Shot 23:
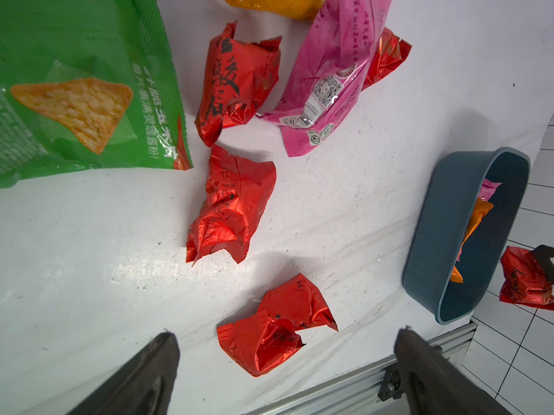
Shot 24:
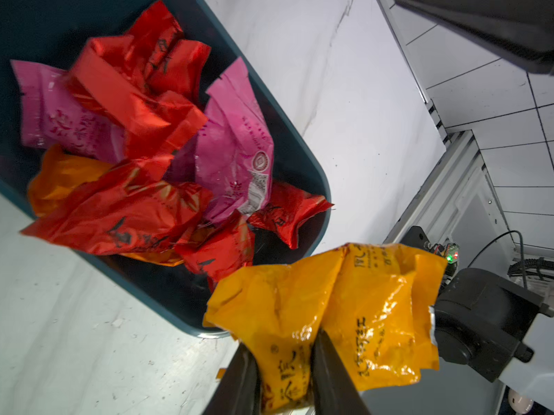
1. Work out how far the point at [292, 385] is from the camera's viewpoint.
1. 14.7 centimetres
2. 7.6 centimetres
2. 7.6 centimetres
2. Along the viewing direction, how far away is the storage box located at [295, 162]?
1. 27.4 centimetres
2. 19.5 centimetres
2. 19.5 centimetres
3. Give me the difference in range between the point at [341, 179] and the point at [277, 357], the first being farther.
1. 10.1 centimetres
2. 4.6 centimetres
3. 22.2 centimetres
3. 22.2 centimetres
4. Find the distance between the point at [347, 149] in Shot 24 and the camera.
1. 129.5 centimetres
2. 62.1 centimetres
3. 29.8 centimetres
3. 29.8 centimetres
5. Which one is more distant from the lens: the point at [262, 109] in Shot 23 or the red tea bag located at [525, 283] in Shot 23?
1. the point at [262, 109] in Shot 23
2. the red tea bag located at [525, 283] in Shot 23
2. the red tea bag located at [525, 283] in Shot 23
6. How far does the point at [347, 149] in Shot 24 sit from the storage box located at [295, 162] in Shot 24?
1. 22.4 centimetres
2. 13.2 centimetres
2. 13.2 centimetres
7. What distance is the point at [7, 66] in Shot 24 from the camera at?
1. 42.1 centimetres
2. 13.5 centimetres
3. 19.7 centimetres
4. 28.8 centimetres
2. 13.5 centimetres
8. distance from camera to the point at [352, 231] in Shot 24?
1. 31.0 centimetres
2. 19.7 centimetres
1. 31.0 centimetres
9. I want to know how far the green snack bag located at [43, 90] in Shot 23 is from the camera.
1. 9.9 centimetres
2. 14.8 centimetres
1. 9.9 centimetres
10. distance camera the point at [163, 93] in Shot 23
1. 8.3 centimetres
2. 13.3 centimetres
2. 13.3 centimetres
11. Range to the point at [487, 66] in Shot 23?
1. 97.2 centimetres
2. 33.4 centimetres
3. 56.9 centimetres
2. 33.4 centimetres
